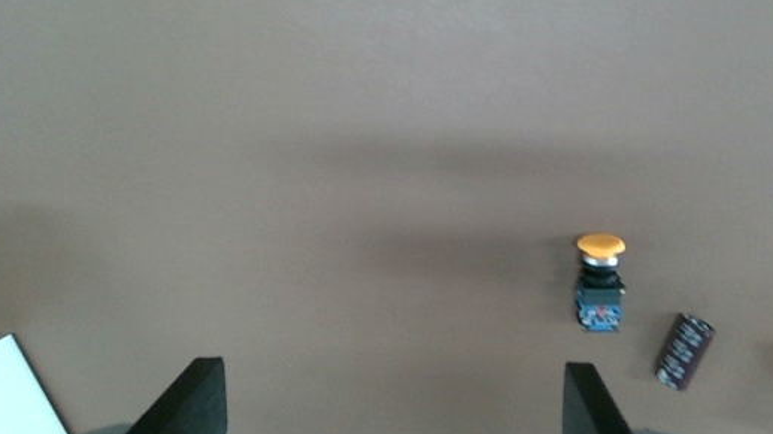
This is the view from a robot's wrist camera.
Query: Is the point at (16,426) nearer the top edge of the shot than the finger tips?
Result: no
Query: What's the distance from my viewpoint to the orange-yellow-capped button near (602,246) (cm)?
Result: 48.3 centimetres
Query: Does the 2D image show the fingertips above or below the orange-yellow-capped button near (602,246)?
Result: below
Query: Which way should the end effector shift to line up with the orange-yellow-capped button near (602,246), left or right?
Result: right
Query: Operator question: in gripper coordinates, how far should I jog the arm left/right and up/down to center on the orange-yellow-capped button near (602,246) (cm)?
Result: right: 15.1 centimetres, down: 4.5 centimetres
